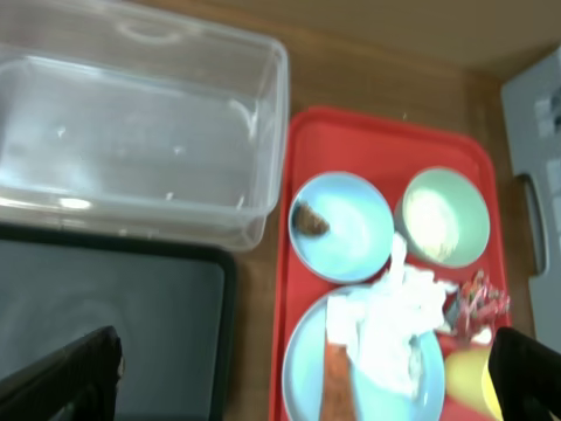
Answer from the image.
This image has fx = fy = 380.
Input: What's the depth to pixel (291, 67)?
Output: I'd estimate 0.505 m.
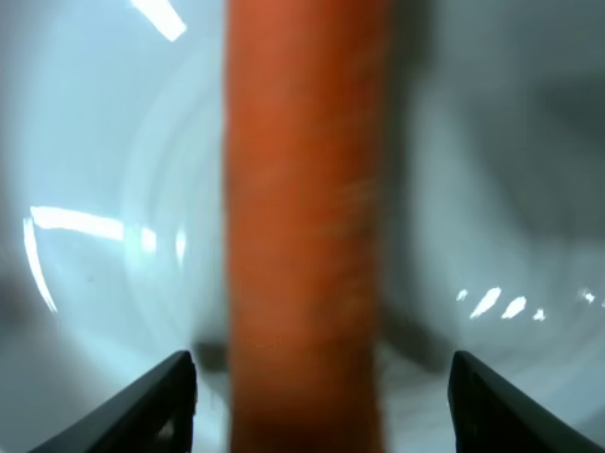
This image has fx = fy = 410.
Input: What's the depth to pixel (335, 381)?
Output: I'd estimate 0.086 m.
